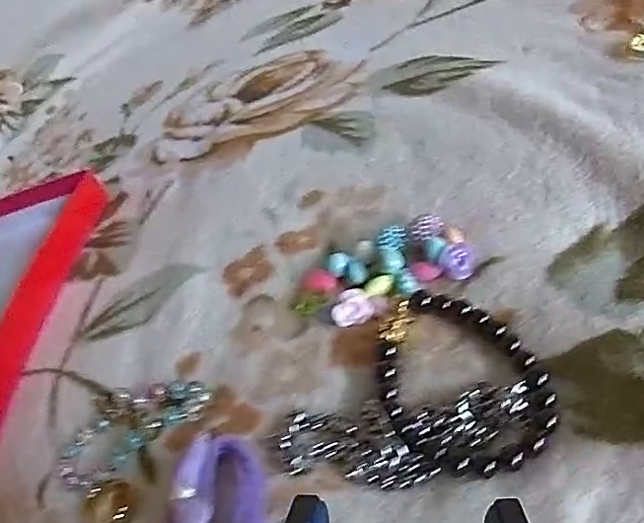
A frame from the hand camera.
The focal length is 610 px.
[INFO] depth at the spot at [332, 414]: 197 mm
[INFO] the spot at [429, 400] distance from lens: 185 mm
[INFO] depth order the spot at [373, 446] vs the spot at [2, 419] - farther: The spot at [2, 419]
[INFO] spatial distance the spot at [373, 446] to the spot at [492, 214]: 101 mm
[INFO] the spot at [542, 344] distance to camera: 179 mm
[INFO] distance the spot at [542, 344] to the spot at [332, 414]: 73 mm
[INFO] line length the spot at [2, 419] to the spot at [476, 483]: 251 mm
